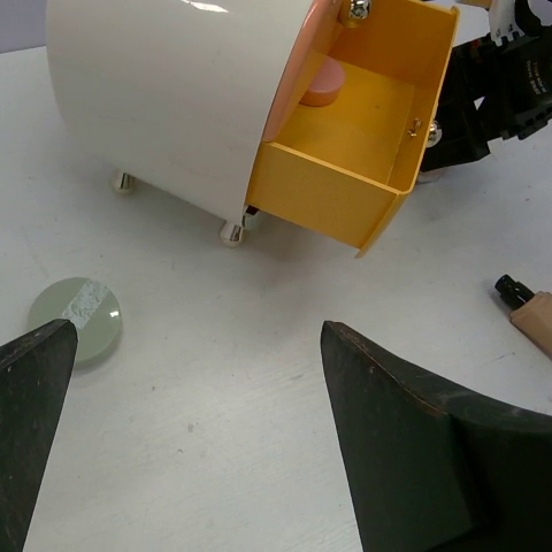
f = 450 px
How far forward until the jaws are level with the tan bottle in meters?
Answer: 0.147 meters
For the next grasp on the tan bottle, shift left or shift right?
Answer: right
